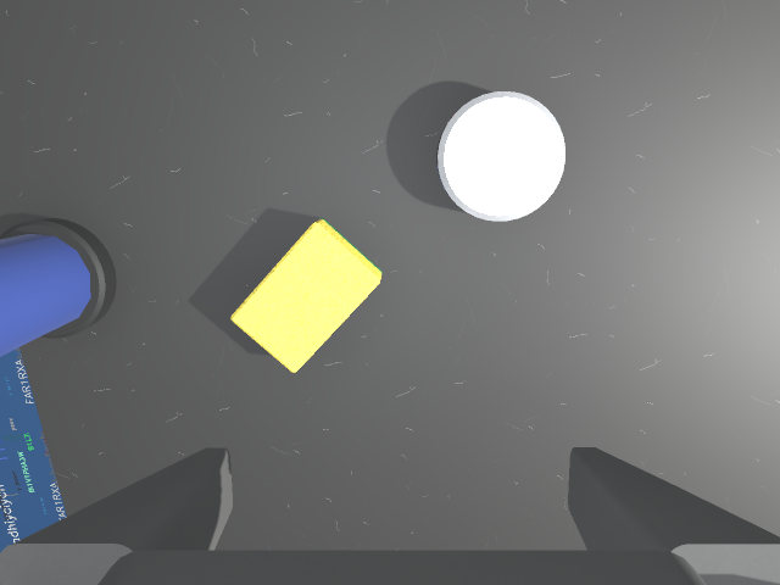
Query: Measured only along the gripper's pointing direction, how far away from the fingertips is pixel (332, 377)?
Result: 12.2 inches
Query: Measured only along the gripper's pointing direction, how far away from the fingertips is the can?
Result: 10.4 inches
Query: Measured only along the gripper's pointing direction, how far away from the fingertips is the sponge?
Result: 10.7 inches
